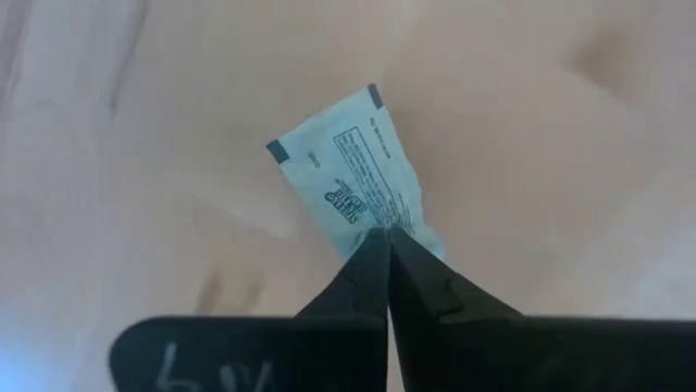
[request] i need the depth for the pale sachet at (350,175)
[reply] Depth: 9.7 cm.
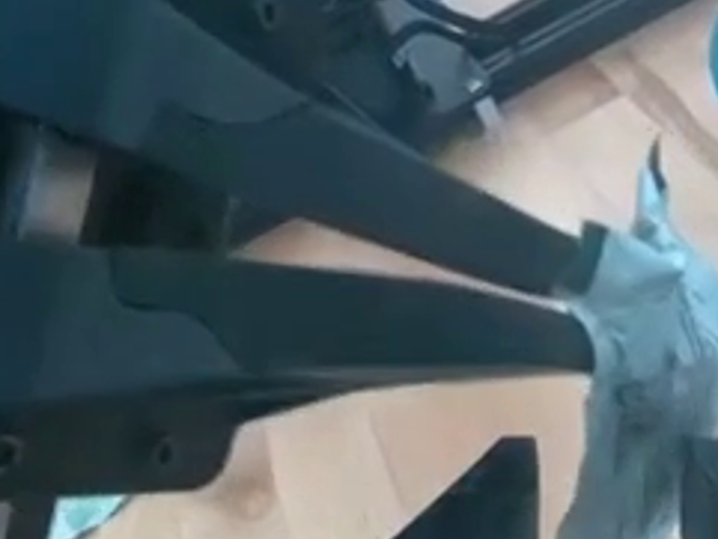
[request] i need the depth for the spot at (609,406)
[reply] Depth: 11.3 cm.
